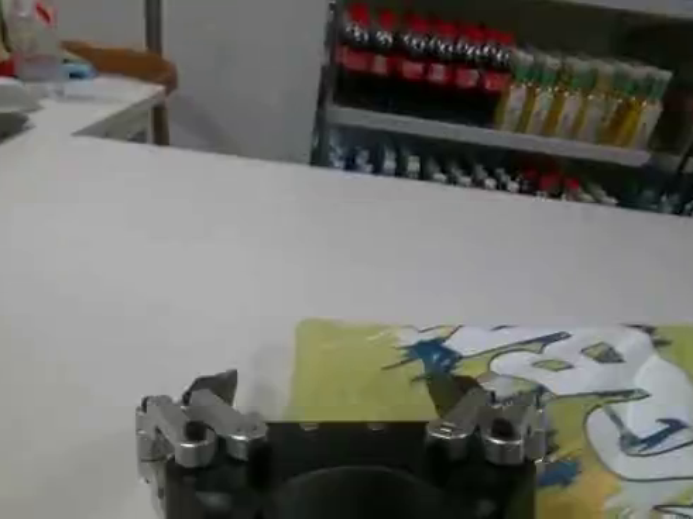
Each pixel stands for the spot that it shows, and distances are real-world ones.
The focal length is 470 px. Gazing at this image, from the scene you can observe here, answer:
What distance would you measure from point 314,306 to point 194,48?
1688mm

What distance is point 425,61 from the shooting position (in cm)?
122.5

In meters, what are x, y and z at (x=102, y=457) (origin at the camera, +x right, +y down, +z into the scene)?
(-0.108, 0.088, 0.195)

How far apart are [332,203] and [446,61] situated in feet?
2.969

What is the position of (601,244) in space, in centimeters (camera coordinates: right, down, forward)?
(26.4, -1.5, 50.8)

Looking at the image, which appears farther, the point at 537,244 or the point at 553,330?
the point at 537,244

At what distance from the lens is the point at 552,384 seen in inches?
11.39

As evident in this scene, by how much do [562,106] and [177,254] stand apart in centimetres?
123.9

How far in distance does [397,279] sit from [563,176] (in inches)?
48.74

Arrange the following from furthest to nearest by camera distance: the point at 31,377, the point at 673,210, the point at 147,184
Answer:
the point at 673,210 → the point at 147,184 → the point at 31,377

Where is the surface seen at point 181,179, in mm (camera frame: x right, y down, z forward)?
(-177, -85, 485)

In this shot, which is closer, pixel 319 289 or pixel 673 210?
pixel 319 289

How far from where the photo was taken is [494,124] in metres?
1.319

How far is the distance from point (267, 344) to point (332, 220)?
199 mm

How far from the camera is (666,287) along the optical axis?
1.456 ft

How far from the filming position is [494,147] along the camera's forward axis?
1.538 m

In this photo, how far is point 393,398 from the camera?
0.257 m

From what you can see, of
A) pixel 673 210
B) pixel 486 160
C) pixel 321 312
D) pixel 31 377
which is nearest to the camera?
pixel 31 377

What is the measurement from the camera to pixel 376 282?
36.6 cm

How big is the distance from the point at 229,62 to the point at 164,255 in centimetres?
158.4

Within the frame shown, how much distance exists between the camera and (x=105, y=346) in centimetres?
25.3

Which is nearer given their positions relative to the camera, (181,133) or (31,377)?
(31,377)

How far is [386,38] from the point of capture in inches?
47.46
